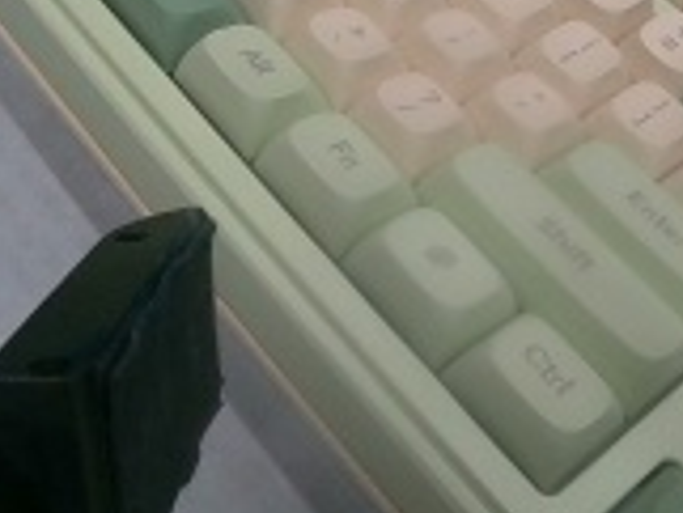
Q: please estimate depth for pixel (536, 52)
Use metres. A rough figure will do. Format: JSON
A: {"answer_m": 0.17}
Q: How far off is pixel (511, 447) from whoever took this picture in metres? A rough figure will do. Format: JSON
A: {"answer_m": 0.13}
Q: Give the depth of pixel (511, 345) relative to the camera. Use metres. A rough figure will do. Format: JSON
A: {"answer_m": 0.13}
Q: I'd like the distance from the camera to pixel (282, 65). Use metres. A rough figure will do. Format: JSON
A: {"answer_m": 0.16}
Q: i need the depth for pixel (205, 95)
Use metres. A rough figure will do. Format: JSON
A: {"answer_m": 0.16}
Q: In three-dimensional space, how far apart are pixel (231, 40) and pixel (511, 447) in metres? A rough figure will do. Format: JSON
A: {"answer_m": 0.08}
